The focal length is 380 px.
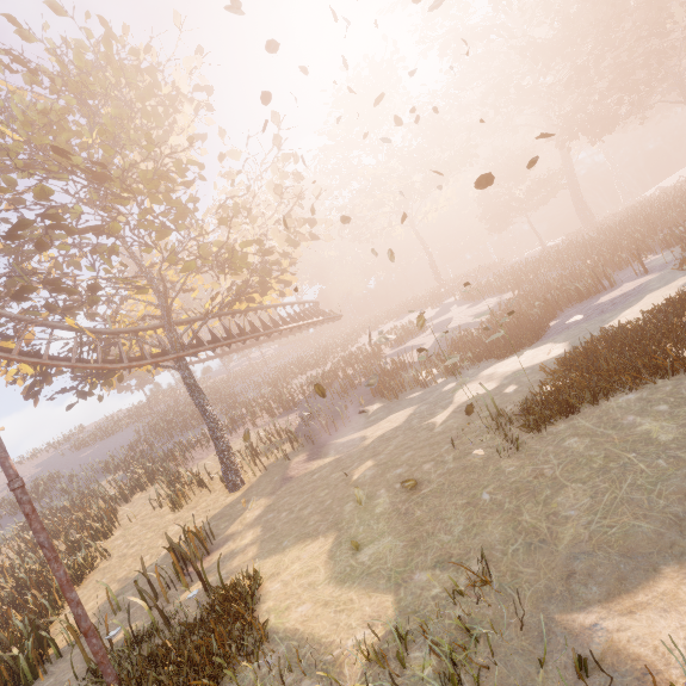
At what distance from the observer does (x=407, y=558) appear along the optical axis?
581cm

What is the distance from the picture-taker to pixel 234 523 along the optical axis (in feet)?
43.3

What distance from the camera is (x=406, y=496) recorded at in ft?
25.4

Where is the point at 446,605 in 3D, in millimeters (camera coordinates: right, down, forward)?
(1270, 3213, 4632)

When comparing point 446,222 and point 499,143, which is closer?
point 499,143

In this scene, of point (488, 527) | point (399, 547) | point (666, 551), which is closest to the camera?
point (666, 551)

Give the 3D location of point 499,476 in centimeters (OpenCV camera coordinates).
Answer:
(271, 232, 658)

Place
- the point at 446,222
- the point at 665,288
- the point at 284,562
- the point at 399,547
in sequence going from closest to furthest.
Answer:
the point at 399,547, the point at 284,562, the point at 665,288, the point at 446,222

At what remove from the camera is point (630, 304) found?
1297cm

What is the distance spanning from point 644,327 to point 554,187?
43.3 meters

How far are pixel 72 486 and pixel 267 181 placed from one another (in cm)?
3189

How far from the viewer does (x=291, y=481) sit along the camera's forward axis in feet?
47.2

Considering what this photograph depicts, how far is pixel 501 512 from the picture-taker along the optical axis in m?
5.70

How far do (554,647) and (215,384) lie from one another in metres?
55.7

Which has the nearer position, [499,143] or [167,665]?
[167,665]

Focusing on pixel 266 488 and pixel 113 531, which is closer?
pixel 266 488

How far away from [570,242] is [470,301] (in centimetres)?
1081

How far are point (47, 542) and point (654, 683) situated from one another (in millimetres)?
7762

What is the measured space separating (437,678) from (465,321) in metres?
25.5

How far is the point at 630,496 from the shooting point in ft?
15.3

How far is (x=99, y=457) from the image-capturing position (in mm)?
38768

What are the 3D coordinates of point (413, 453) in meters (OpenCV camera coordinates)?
(1.83, 2.88, 9.87)

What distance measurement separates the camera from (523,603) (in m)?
4.18
